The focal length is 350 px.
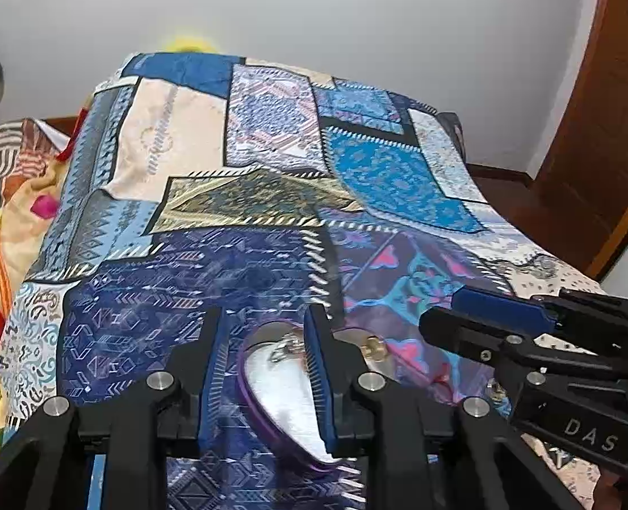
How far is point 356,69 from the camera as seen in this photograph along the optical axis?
1.323 metres

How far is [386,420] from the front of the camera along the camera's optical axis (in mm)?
70

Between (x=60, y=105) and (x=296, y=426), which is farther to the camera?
(x=60, y=105)

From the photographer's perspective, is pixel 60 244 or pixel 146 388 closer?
pixel 146 388

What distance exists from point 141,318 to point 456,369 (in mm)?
245

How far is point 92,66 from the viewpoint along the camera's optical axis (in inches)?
40.22

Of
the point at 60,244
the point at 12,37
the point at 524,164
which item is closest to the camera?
the point at 60,244

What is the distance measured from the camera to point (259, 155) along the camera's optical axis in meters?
0.516

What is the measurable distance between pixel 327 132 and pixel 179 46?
0.920 metres

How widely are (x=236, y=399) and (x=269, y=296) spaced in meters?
0.085

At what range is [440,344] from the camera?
0.488 feet

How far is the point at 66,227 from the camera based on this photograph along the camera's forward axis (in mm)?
292

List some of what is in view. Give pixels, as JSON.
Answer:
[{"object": "gold ring", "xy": [375, 348]}]

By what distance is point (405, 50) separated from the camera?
1.293 metres

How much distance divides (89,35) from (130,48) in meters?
0.184

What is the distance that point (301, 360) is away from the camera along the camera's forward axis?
213 mm

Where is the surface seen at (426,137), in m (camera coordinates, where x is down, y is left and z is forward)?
(-0.249, -0.251, 0.703)

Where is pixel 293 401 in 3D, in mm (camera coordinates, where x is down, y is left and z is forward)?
(86, 10, 192)
